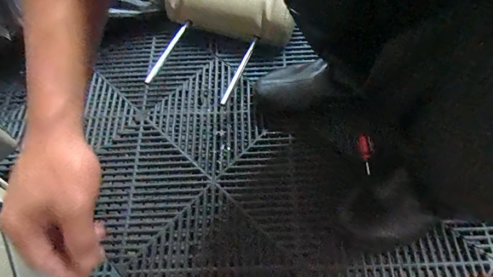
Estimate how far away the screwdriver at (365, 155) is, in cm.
54.7
